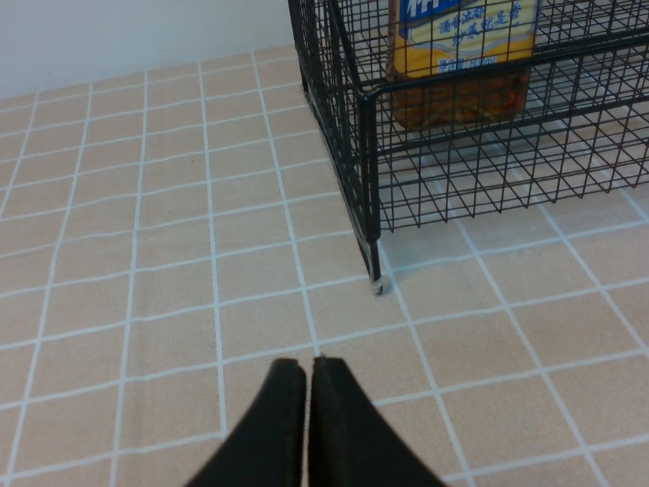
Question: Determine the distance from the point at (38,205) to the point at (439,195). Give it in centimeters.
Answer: The distance is about 26.8 cm.

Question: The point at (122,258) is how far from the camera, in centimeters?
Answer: I'd say 36.0 cm.

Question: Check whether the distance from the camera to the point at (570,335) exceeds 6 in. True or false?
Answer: true

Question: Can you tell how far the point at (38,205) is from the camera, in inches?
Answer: Looks like 16.2 in.

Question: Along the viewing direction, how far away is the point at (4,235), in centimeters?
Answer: I'd say 38.7 cm.

